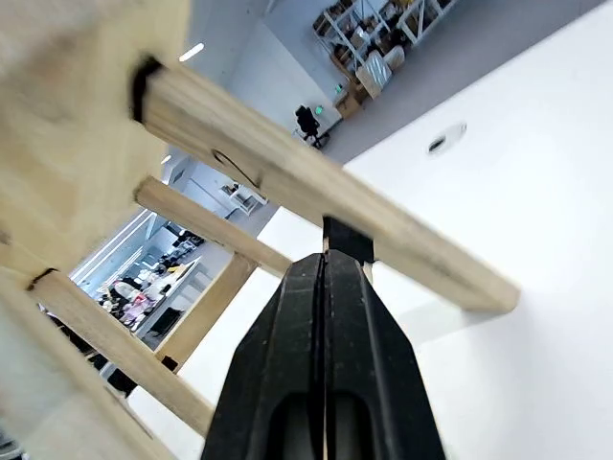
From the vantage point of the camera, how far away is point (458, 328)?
18.5cm

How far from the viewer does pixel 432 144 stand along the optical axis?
380 mm

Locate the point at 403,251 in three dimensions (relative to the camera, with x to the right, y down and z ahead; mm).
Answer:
(43, 3, 138)

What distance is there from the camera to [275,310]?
6.9cm

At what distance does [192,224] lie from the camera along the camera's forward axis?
0.23 metres

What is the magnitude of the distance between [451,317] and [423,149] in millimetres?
265

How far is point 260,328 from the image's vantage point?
67 millimetres

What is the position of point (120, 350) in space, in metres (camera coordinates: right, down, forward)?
(-0.120, 0.066, 0.180)

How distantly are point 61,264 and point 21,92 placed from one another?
4.83 inches

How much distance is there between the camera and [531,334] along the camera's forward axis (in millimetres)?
152

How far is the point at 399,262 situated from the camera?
0.488ft

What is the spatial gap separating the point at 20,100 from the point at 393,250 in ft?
0.47

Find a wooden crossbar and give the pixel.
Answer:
(336, 206)

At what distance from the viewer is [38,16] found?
0.08 metres
